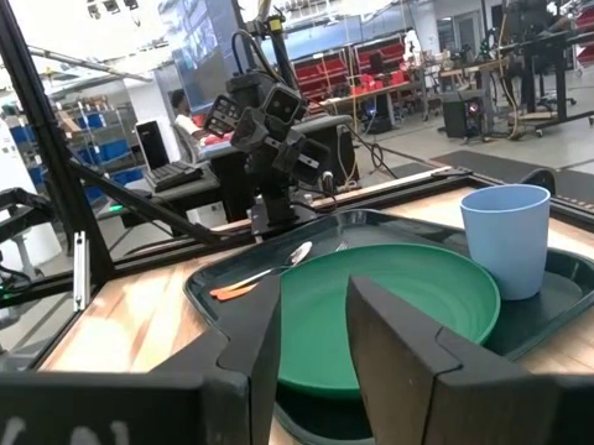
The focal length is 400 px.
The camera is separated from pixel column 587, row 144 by 3462 millimeters.
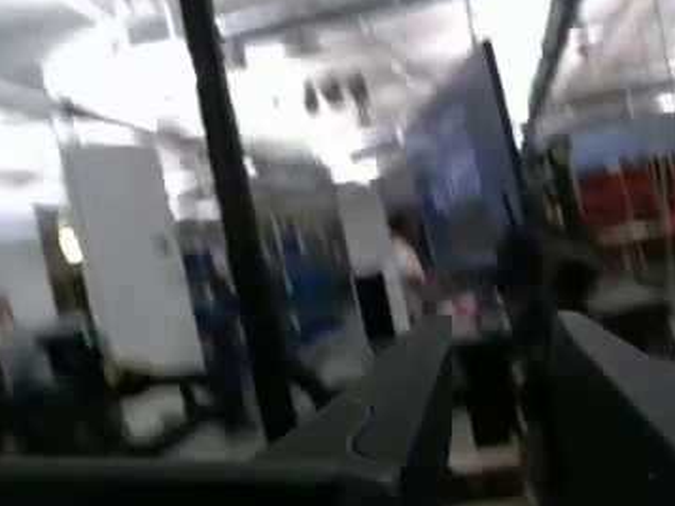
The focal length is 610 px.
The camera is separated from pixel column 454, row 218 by 1441 millimeters.
